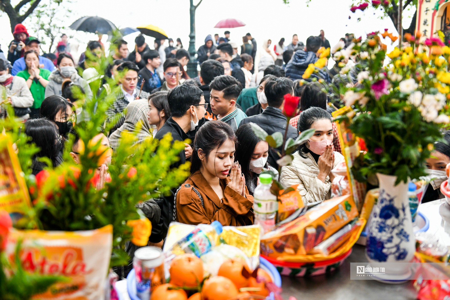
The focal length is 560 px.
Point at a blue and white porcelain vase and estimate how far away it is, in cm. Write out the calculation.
Position in the image: (391, 231)
Edge pixels: (390, 176), (392, 283)
Apparent size = sqrt((392 - 390)**2 + (283 - 176)**2) = 107 px
True size ~ 31.4 cm
Depth = focal length * true size / apparent size = 560 * 31.4 / 107 = 164.3 cm
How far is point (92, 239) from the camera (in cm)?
123.7
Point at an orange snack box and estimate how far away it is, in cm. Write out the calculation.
Position in the image: (309, 228)
Edge pixels: (262, 253), (354, 203)
Apparent size = sqrt((354 - 262)**2 + (253 - 203)**2) = 105 px
True size ~ 31.6 cm
Depth = focal length * true size / apparent size = 560 * 31.6 / 105 = 168.5 cm
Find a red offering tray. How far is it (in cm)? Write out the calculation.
Position in the image: (308, 266)
Edge pixels: (261, 257), (342, 263)
Apparent size = sqrt((342 - 261)**2 + (263 - 257)**2) = 81 px
True size ~ 24.3 cm
Depth = focal length * true size / apparent size = 560 * 24.3 / 81 = 168.0 cm
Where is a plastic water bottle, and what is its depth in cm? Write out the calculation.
Position in the image: (265, 204)
Edge pixels: (263, 174), (266, 233)
Apparent size = sqrt((266 - 263)**2 + (233 - 174)**2) = 59 px
True size ~ 18.6 cm
Depth = focal length * true size / apparent size = 560 * 18.6 / 59 = 176.5 cm
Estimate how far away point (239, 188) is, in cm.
241.9
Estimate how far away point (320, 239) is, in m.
1.663
